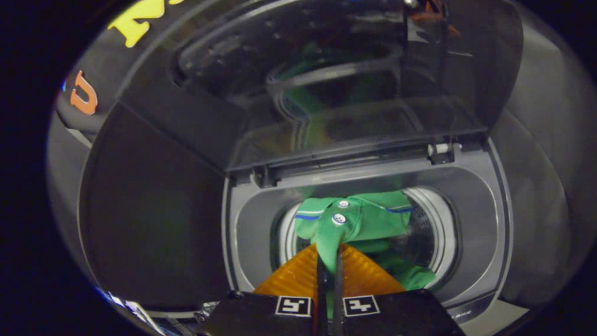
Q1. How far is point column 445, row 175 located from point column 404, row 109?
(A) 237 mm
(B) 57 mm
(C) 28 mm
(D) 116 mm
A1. (D)

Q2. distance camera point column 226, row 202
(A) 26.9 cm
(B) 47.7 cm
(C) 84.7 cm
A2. (A)

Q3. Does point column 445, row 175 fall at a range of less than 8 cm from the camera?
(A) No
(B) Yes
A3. (A)

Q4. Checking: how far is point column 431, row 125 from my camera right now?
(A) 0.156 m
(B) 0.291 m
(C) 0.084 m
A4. (A)

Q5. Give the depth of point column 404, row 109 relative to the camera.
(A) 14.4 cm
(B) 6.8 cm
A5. (A)

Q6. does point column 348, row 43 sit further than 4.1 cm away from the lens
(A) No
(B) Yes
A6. (B)

